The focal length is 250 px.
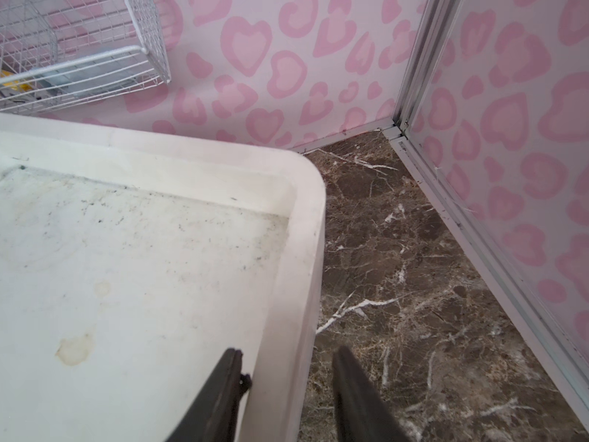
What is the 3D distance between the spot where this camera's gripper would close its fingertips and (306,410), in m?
0.269

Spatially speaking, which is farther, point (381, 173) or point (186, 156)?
point (381, 173)

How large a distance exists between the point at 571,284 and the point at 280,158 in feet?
1.504

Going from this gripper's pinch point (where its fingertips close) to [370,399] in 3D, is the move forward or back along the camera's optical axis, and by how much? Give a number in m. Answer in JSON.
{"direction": "back", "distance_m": 0.026}

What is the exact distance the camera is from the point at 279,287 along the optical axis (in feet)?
0.329

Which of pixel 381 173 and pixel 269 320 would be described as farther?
pixel 381 173

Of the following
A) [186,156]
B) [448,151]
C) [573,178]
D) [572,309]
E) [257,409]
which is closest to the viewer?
[257,409]

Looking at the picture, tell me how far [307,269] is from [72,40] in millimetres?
397

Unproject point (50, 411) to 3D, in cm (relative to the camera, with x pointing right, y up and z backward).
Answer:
(-11.8, -8.5, -11.3)

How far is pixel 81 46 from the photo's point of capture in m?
0.293

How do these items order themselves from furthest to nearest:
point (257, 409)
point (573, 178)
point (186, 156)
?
point (573, 178) → point (186, 156) → point (257, 409)

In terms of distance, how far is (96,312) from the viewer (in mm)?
131

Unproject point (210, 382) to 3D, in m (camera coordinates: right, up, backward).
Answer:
(-0.026, -0.046, -0.074)

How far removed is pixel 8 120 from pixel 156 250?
0.140 m

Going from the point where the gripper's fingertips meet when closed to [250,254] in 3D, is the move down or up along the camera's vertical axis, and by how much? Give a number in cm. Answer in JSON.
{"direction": "up", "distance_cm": 3.3}

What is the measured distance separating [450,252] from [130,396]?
1.373 ft

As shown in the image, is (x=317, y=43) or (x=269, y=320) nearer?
(x=269, y=320)

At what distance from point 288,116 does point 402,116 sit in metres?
0.248

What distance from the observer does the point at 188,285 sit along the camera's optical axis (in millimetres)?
135

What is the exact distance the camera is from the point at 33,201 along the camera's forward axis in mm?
166

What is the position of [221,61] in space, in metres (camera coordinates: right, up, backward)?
(-0.109, 0.220, -0.362)

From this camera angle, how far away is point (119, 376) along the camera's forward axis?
0.117 m

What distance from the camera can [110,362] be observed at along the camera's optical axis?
120mm

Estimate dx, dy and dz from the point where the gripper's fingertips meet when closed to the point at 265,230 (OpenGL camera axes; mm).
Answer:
(-14, 46, -51)

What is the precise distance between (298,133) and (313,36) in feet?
0.535

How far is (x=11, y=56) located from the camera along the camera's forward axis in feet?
0.890

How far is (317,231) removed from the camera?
0.111 meters
